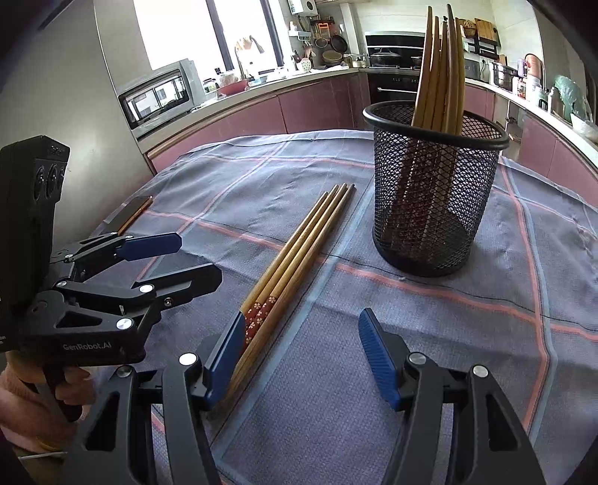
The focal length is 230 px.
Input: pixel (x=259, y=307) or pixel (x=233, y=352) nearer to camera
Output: Pixel (x=233, y=352).
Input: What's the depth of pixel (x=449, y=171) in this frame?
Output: 8.5cm.
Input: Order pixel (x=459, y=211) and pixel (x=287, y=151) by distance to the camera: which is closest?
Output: Pixel (x=459, y=211).
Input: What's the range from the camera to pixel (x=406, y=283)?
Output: 13.7cm.
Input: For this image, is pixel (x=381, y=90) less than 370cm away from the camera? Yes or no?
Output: Yes.
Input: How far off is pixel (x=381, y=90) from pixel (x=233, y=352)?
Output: 238.7cm.
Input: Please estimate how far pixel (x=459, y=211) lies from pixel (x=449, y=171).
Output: 2.7cm.
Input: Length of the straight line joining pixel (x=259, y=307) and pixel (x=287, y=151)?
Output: 25.8cm.
